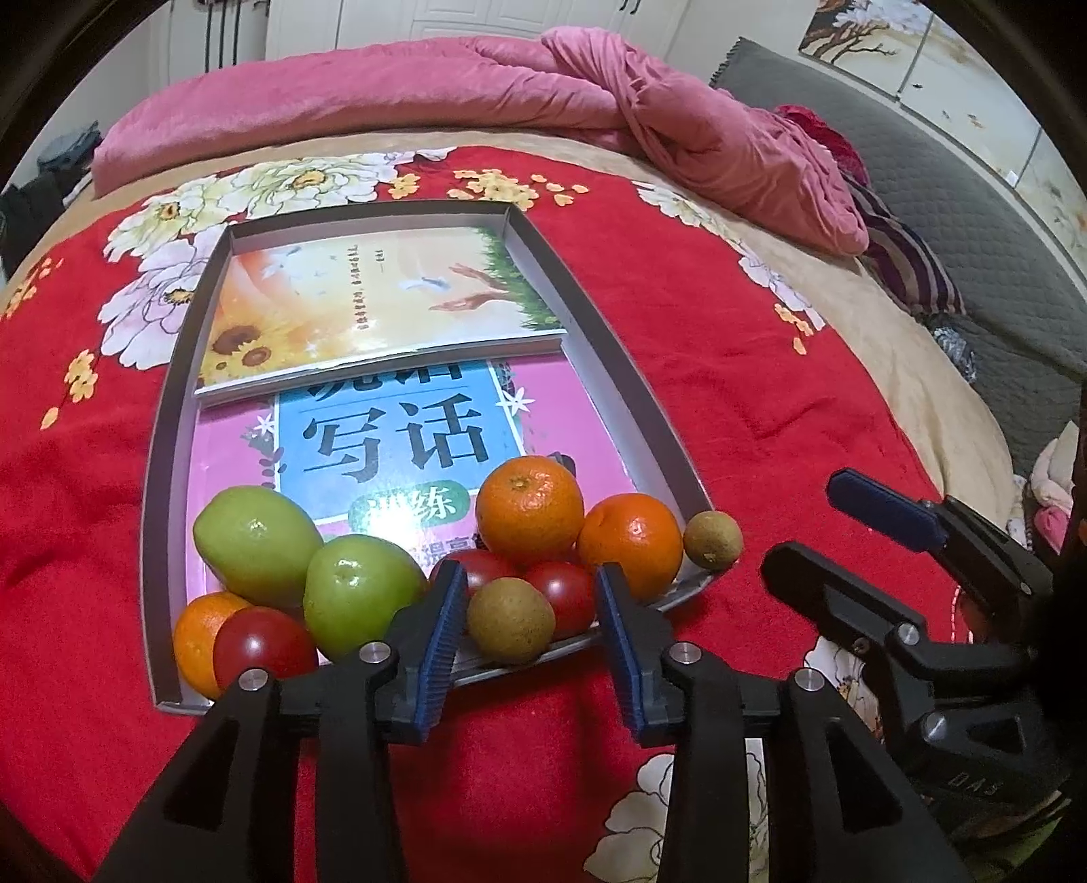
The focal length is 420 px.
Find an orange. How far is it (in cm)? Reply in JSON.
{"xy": [530, 507], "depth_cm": 14.5}
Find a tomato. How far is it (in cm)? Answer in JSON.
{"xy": [564, 583], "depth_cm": 13.6}
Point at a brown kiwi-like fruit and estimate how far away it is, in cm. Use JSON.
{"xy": [511, 621], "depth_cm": 11.2}
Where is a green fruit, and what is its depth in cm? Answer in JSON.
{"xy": [258, 541], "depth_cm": 11.0}
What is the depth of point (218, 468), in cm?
15.0
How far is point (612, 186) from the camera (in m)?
0.385
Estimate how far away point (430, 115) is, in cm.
44.4
